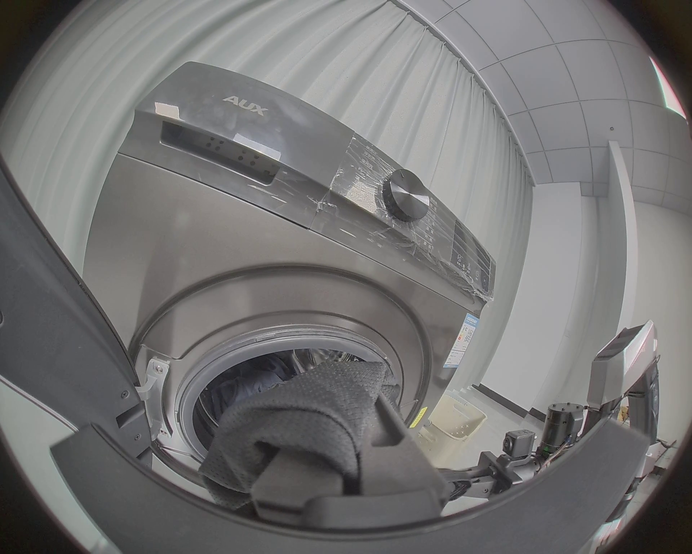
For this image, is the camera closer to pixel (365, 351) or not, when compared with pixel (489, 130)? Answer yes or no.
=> yes
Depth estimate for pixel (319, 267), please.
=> around 17.8 cm
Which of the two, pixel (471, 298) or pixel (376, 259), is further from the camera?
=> pixel (471, 298)
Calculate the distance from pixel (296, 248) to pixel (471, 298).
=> around 30.9 cm
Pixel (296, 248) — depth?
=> around 16.5 cm
